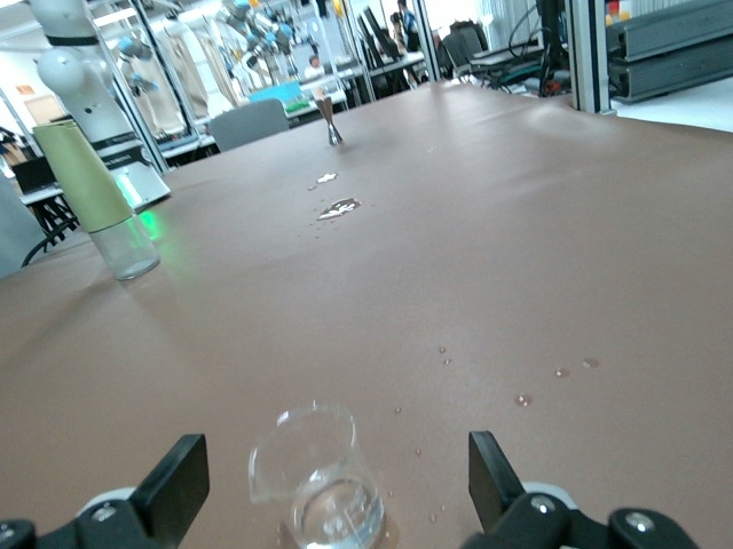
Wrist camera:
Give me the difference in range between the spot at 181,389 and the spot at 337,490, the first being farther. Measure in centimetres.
~13.0 centimetres
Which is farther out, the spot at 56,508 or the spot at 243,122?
the spot at 243,122
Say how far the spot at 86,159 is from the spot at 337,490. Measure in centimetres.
~59.7 centimetres
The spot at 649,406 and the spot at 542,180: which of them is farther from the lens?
the spot at 542,180
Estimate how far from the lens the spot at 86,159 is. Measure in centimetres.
~61.1 centimetres
